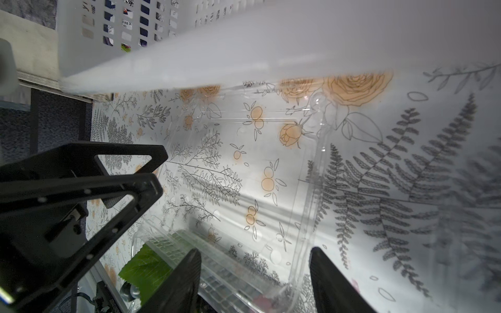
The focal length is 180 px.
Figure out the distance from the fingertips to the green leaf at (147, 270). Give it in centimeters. Right now, the green leaf at (147, 270) is 11.8 cm from the gripper tips.
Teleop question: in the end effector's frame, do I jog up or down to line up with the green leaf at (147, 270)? In the gripper frame, the vertical direction toward the green leaf at (147, 270) is down.
